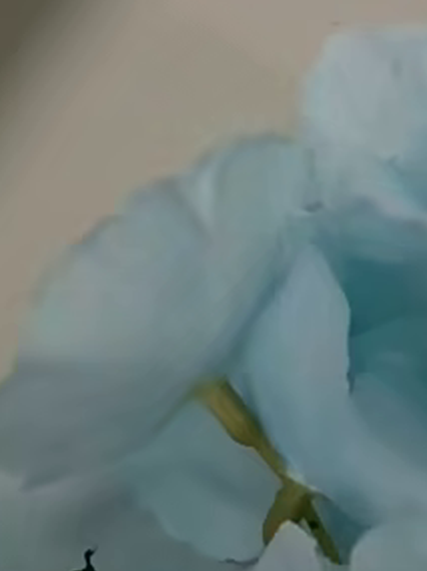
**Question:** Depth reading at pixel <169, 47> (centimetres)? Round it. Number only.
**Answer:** 14

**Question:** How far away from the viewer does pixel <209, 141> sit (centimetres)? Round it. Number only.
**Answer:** 14

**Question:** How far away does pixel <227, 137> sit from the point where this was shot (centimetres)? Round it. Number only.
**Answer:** 14

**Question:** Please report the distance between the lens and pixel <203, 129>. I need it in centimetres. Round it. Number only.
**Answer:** 14

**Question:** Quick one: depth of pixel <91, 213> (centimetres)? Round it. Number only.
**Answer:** 14

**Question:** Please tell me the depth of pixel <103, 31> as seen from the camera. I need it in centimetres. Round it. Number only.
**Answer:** 14

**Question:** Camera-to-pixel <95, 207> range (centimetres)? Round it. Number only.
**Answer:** 14

